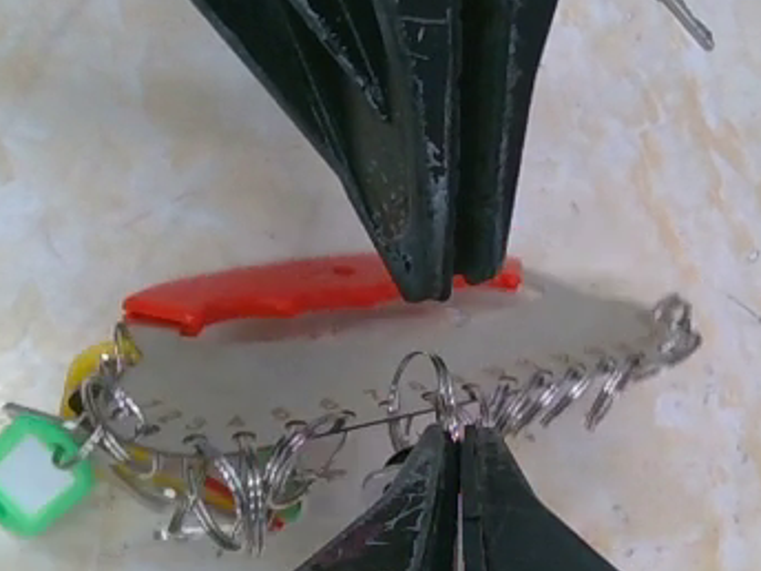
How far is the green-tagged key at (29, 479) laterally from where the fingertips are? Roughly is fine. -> Left by 4 inches
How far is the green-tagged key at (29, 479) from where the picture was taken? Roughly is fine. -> 8 inches
